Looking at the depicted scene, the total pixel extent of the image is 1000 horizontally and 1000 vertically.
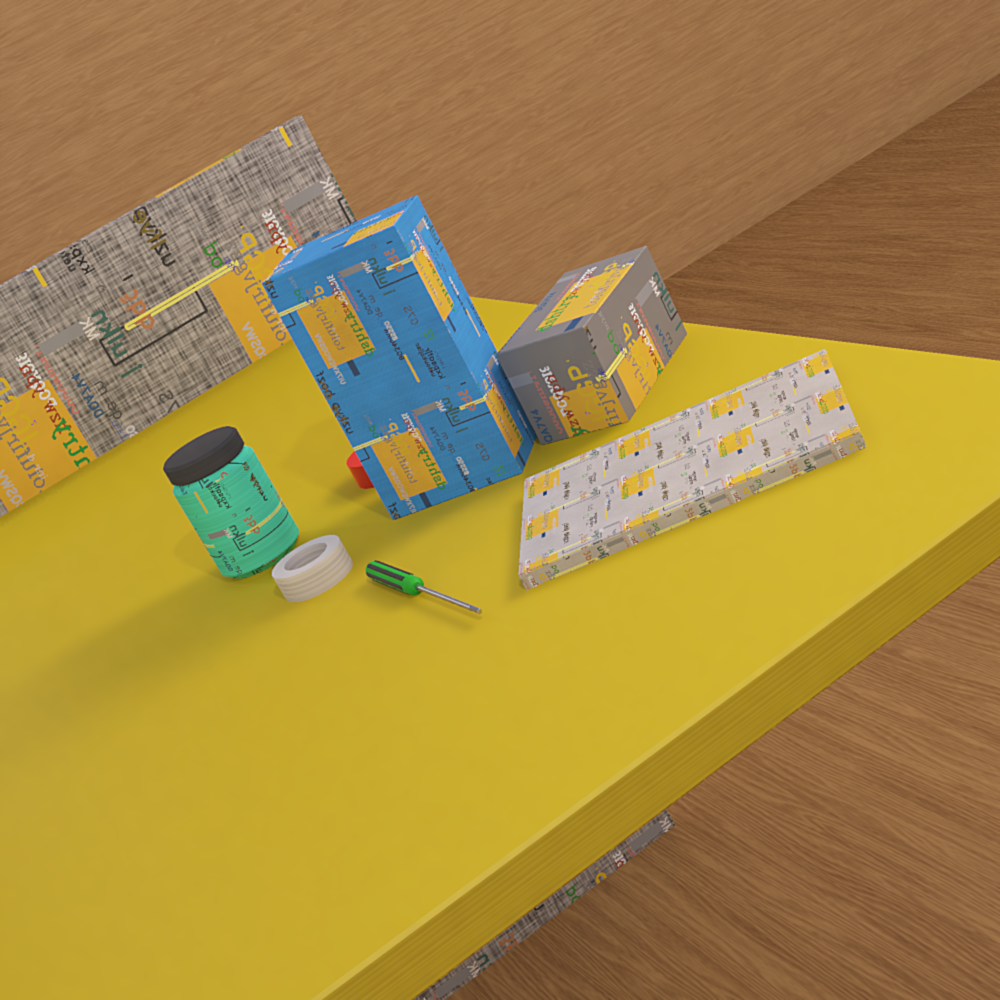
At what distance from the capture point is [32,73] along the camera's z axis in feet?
11.598

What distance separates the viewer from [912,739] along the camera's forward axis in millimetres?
2041

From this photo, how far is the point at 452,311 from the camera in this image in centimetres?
112.8

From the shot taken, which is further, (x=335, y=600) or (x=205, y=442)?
(x=205, y=442)

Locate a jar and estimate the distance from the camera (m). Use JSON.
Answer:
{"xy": [231, 503], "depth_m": 1.193}

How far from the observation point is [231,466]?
1192mm

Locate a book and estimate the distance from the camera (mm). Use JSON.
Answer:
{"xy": [685, 467], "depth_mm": 1003}

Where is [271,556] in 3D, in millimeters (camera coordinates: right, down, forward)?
(-160, 40, 1210)

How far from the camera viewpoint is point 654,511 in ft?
3.176

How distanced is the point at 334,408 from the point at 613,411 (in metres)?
0.186

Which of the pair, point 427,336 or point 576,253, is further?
point 576,253

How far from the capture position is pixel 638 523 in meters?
0.964

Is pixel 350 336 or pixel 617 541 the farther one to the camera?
pixel 350 336

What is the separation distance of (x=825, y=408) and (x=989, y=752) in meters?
1.089

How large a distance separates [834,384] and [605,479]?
0.481ft

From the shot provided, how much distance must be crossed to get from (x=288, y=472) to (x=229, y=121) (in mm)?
2461

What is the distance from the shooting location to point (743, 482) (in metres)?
0.950

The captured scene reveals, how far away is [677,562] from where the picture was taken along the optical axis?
3.026 feet

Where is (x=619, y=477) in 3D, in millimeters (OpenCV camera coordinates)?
(72, -13, 1036)
